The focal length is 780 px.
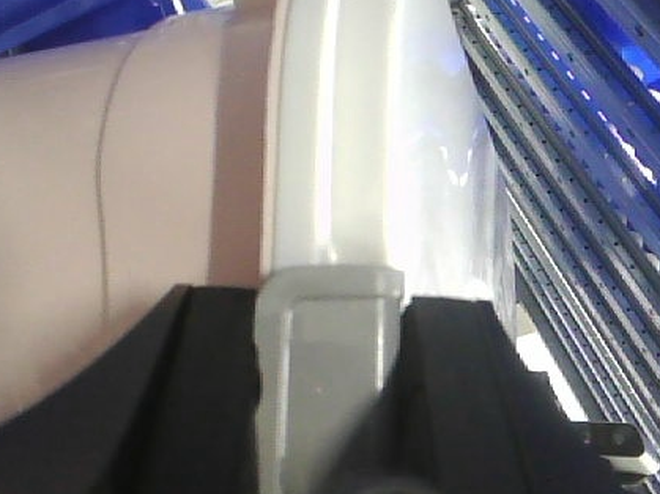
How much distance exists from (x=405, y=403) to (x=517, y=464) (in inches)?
0.84

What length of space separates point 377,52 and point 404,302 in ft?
0.13

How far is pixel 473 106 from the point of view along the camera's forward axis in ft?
0.68

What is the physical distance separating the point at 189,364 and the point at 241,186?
44mm

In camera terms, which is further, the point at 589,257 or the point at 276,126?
the point at 589,257

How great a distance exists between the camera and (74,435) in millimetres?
77

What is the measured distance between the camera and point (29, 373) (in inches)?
5.51

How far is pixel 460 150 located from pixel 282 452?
0.345 ft

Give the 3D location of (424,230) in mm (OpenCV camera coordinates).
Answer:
(17, -3, 144)

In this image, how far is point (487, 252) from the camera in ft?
0.74

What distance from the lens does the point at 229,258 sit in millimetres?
130

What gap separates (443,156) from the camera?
165 mm

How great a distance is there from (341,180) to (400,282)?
0.02m

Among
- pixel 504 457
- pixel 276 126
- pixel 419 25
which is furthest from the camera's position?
pixel 419 25

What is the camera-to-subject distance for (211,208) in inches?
5.22

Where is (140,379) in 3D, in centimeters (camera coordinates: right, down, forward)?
(-2.1, 1.5, 8.9)

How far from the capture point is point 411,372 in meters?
0.10

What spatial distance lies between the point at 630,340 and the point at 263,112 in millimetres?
1309

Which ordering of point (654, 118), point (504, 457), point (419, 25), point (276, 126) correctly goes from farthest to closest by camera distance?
point (654, 118) → point (419, 25) → point (276, 126) → point (504, 457)

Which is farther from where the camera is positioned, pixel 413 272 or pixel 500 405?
pixel 413 272

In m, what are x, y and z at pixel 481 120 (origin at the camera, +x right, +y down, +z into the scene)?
(0.043, -0.036, 0.220)

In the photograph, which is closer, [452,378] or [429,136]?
[452,378]

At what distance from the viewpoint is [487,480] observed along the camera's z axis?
0.259 ft
